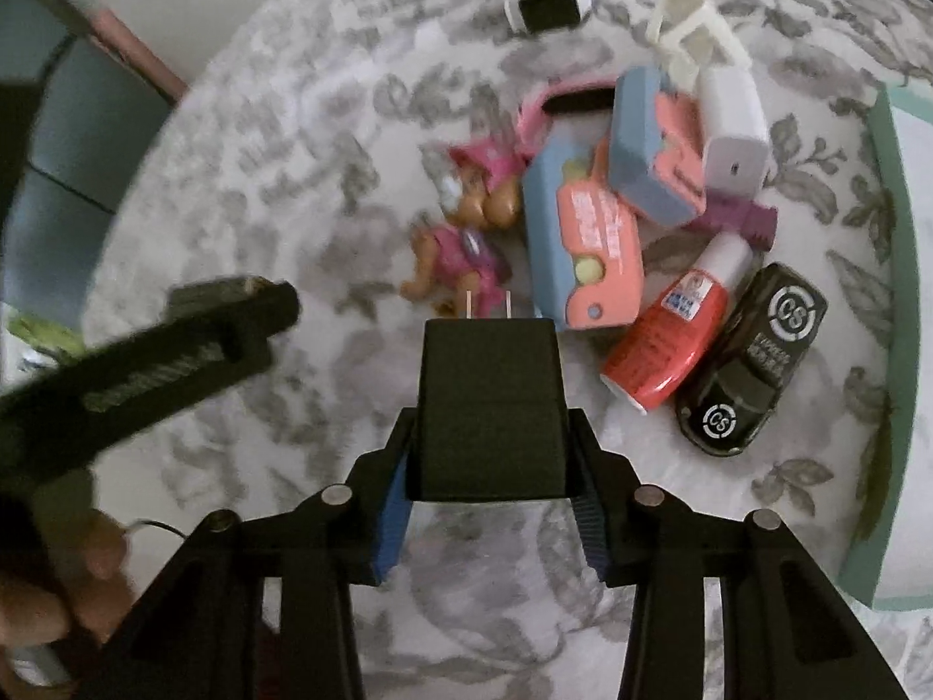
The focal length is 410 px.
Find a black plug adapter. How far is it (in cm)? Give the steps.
Position in the image: (492, 413)
Edges: (417, 410), (566, 410)
Size in pixels = 566 - 417 = 149 px
Real size ≈ 3.8 cm
Distance = focal length · real size / size in pixels = 410 · 3.8 / 149 = 10.5 cm
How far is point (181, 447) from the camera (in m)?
0.216
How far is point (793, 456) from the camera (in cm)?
11.1
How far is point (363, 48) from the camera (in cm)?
27.9
